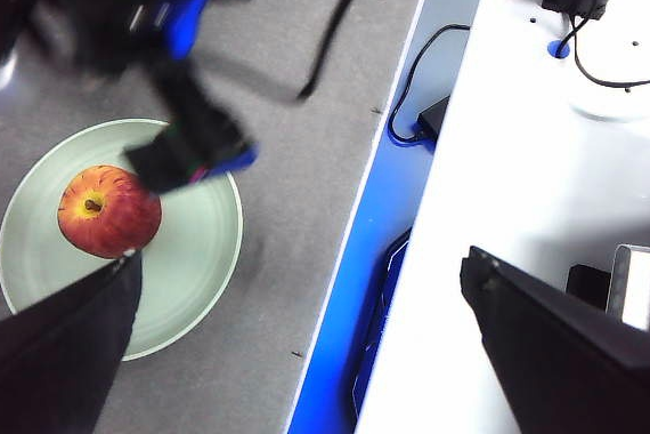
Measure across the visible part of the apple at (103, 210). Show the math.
Real size ≈ 7.4 cm
Edges: (65, 191), (153, 235)
Apparent size = √((153 − 65)² + (235 − 191)²) = 98 px
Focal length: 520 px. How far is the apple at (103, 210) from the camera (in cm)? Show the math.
Distance = focal length × real size ÷ apparent size = 520 × 7.4 ÷ 98 = 39.3 cm
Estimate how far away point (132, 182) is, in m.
0.384
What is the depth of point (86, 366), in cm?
10.1
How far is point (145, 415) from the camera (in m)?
0.397
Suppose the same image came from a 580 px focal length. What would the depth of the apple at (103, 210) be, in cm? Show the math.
Distance = focal length × real size ÷ apparent size = 580 × 7.4 ÷ 98 = 43.8 cm
